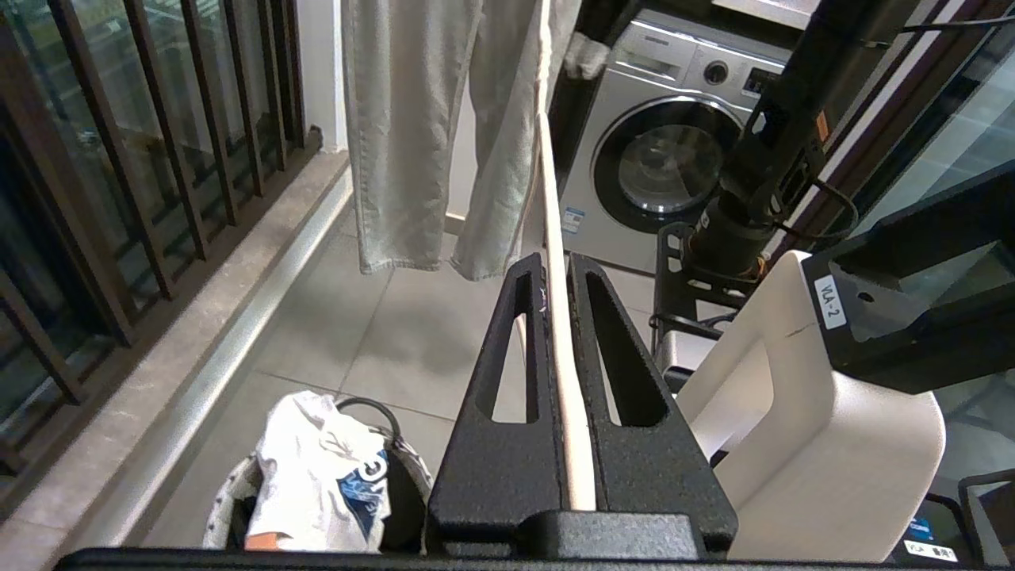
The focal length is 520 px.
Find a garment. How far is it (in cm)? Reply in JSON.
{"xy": [322, 454], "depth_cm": 90.1}
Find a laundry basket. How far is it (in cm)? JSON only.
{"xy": [410, 480], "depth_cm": 94.9}
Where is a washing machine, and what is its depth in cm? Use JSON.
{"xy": [688, 74], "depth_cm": 142.0}
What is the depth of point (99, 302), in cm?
89.1
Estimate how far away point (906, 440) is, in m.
0.260
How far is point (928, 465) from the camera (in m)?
0.265
